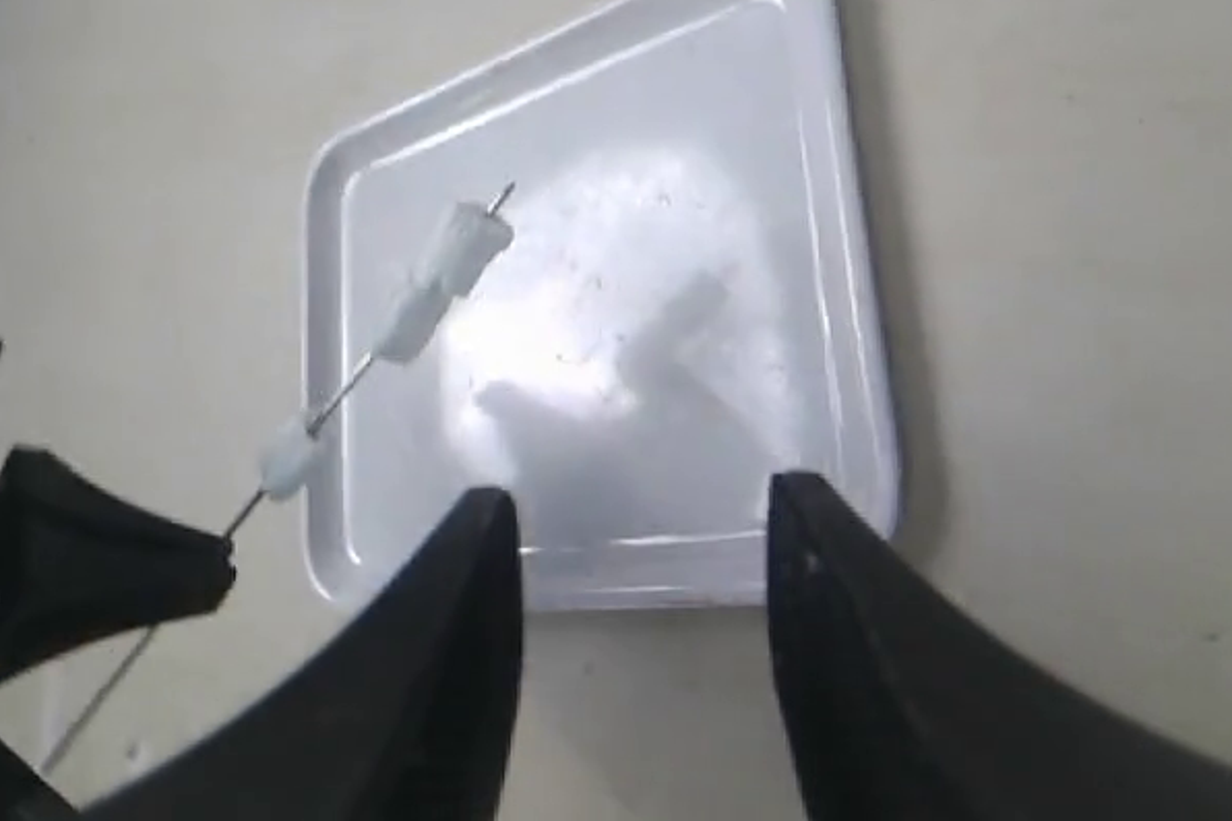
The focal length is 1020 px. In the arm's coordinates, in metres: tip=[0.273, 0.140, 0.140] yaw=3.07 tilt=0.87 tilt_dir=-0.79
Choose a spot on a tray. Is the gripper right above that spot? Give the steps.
Tray: at (658, 348)
Going straight down, the gripper lands at: (1080, 521)
Offset right in the image ≈ -0.126 m
Offset up in the image ≈ 0.047 m
Image right, in the arm's axes = (cos(yaw), sin(yaw)) = (cos(3.07), sin(3.07)) = (-0.997, 0.072)
Image up, in the arm's axes = (-sin(yaw), cos(yaw)) = (-0.072, -0.997)
Move = offset right × image right + offset up × image up = -0.126 × (-0.997, 0.072) + 0.047 × (-0.072, -0.997) = (0.122, -0.056) m
Goal = tip + move = (0.273, 0.140) + (0.122, -0.056) = (0.395, 0.084) m
Length of the move = √(0.122² + (-0.056)²) = 0.134 m
Lined up (within 0.02 m)? 0.134 ≥ 0.02, so no
